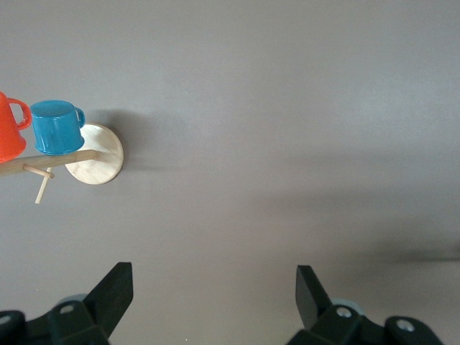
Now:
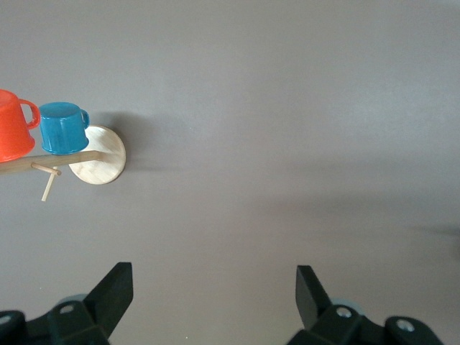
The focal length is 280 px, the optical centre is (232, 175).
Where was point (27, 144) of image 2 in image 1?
[18, 145]
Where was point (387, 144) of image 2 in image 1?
[393, 143]
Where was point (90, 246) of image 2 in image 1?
[88, 247]
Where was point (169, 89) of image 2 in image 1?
[168, 86]
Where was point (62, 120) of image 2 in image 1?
[55, 119]
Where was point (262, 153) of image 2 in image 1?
[264, 152]
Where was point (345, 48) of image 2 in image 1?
[351, 44]
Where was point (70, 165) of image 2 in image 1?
[66, 165]
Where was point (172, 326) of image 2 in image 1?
[171, 328]
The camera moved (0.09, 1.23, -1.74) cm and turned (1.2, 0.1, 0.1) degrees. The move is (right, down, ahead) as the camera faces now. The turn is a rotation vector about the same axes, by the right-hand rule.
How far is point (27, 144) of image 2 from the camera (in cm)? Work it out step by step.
Same point in image 1: (18, 145)
Lens distortion: small
Without the rotation = (18, 145) rotated by (-1.2, -0.1, -0.1) degrees = (18, 151)
Disparity in x = 18 - 27 = -9 px, too small to triangulate
Estimated depth ≈ 36.9 cm
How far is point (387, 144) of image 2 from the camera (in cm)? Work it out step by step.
Same point in image 1: (393, 143)
Lens distortion: small
Without the rotation = (393, 143) rotated by (-1.2, -0.1, -0.1) degrees = (392, 149)
Disparity in x = 392 - 387 = 5 px, too small to triangulate
Estimated depth ≈ 58.5 cm
